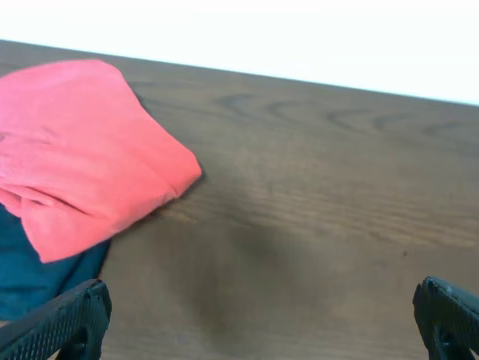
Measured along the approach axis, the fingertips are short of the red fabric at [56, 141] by 10.1in.
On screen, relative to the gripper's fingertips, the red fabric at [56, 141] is higher.
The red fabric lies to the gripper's left.
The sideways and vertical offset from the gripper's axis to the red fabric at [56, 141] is 8.8in to the left and 1.7in down.
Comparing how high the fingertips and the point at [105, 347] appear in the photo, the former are higher.
